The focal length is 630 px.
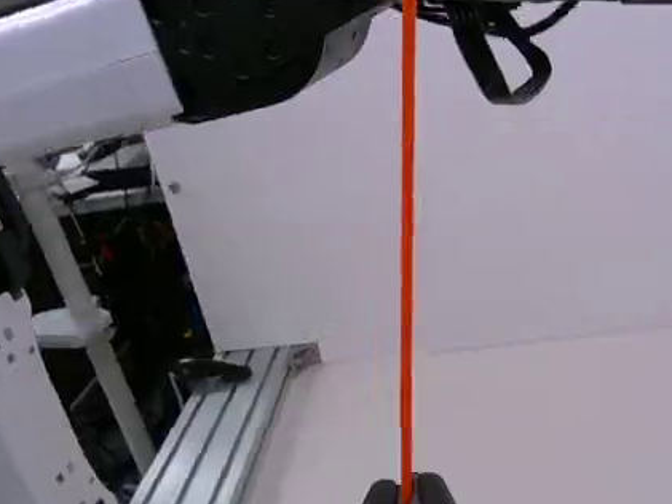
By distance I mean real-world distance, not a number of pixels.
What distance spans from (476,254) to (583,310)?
0.173 m

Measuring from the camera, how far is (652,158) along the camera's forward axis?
0.744 meters

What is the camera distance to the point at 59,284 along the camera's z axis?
1187mm

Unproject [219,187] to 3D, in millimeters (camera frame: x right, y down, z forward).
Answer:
(-150, -84, 847)

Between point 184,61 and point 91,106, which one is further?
point 91,106

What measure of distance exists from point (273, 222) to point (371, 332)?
8.27 inches

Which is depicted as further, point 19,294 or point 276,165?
point 276,165

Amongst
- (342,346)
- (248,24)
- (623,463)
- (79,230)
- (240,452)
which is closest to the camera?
(248,24)

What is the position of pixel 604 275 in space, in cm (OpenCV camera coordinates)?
(36.2, 3.1, 81.3)

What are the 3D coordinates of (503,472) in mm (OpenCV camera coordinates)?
(183, 242, 660)

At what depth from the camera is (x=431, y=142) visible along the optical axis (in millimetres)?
777

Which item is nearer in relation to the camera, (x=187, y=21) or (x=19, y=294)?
(x=187, y=21)

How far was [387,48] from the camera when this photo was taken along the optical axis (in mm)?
739

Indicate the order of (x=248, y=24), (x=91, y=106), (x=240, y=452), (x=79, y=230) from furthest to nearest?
(x=79, y=230), (x=240, y=452), (x=91, y=106), (x=248, y=24)

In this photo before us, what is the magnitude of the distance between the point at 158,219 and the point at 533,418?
1.456m

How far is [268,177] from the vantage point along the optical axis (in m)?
0.830

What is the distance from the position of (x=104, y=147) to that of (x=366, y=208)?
1.296m

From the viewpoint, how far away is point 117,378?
4.131ft

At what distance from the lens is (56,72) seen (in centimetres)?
25.4

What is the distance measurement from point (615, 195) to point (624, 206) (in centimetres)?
2.1

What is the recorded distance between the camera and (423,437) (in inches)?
29.14

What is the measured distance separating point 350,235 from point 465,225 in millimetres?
154

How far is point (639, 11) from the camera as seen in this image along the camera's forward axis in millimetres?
681
